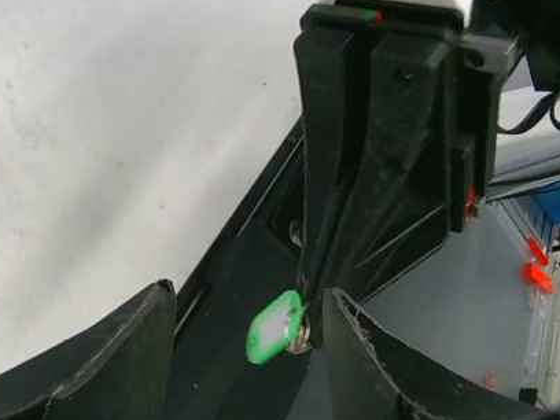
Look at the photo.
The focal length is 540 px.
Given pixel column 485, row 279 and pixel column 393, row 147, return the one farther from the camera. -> pixel column 485, row 279
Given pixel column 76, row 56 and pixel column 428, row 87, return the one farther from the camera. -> pixel column 76, row 56
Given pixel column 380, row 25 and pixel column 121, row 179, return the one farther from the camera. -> pixel column 121, row 179
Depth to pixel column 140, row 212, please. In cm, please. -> 45.1
